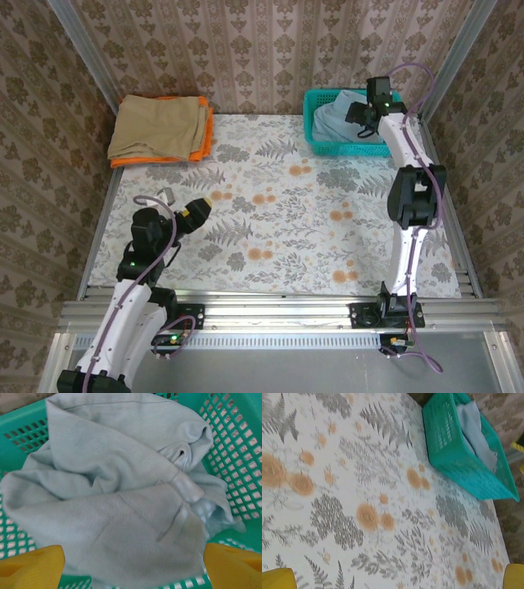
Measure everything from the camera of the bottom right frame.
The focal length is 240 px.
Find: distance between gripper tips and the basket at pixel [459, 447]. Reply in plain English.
43.6 cm in a straight line.
